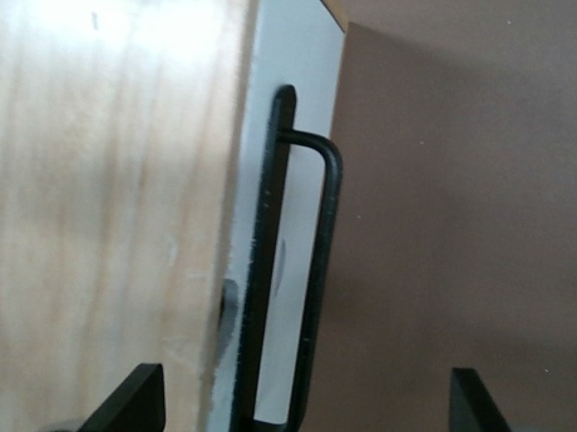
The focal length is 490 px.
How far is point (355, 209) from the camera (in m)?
0.40
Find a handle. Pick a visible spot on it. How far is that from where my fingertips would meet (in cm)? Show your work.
Where the fingertips would meet: at (308, 395), depth: about 16.4 cm
Handle: at (247, 431), depth: about 24.7 cm
Ahead = object depth - fingertip depth = 24.7 - 16.4 = 8.3 cm
Right of the fingertips: about -3.6 cm
Down from the fingertips: about 5.0 cm
Distance = sqrt(ahead^2 + right^2 + down^2) = sqrt(8.3^2 + (-3.6)^2 + 5.0^2) = 10.3 cm
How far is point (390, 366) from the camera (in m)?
0.41
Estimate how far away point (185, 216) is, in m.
0.19
